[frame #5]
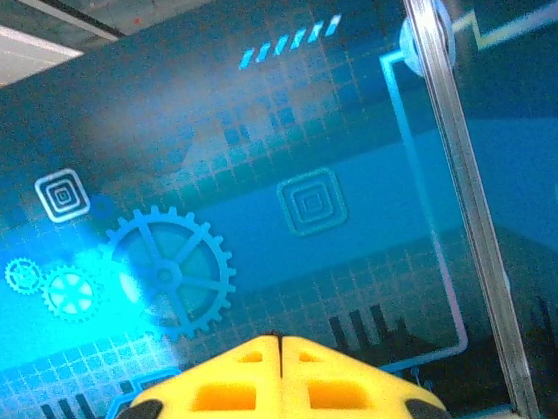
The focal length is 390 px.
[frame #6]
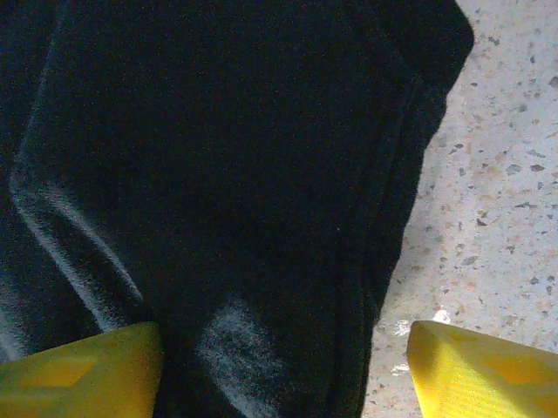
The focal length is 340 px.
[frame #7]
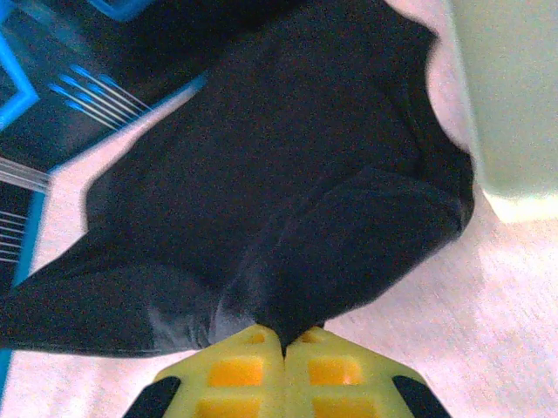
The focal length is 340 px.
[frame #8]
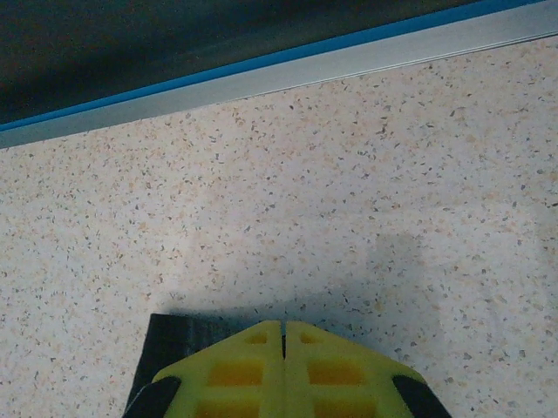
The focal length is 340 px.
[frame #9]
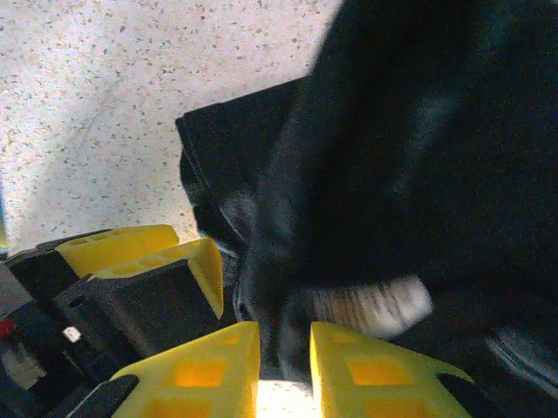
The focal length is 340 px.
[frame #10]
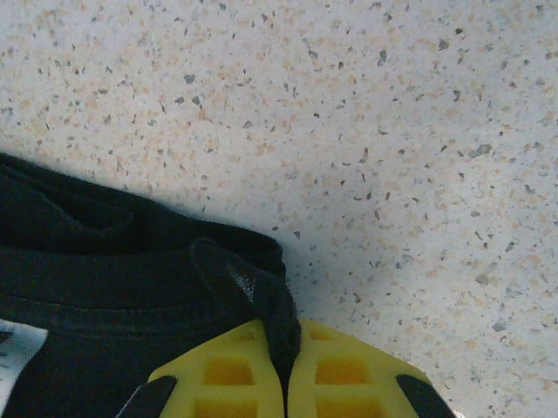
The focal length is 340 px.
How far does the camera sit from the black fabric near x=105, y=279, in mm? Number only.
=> 124
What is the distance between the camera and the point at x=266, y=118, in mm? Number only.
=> 126
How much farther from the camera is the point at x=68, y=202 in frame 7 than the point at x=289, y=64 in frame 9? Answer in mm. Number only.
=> 536
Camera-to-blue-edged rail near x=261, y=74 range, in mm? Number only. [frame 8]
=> 224
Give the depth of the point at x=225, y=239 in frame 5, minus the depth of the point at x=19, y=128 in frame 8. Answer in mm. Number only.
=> 471
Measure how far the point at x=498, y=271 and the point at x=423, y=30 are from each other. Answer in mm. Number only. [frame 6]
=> 78
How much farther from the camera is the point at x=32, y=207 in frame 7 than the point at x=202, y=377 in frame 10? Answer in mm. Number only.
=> 779
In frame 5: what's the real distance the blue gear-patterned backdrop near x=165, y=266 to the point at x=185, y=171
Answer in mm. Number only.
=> 197
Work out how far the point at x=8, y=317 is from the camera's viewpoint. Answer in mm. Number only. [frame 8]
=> 257
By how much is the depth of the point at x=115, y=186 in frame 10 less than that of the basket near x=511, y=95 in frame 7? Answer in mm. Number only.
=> 167
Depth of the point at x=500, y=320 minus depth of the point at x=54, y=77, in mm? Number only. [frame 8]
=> -87
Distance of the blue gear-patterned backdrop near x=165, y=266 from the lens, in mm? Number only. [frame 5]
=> 781
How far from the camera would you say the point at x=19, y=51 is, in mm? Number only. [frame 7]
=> 543
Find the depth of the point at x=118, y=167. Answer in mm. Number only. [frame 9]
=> 235
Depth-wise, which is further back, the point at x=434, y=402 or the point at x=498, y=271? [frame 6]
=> point at x=498, y=271
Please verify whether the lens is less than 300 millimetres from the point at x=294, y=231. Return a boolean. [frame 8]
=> true
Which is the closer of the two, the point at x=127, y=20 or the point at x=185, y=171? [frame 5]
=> point at x=185, y=171
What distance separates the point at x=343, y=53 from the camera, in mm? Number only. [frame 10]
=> 121
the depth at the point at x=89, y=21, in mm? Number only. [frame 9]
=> 215
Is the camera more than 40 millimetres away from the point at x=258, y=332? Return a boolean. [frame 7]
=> true
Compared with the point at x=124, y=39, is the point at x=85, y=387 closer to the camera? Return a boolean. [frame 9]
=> true
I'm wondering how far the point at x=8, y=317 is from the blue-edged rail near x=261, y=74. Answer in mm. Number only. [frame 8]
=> 261
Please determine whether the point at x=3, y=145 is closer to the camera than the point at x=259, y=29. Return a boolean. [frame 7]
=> false
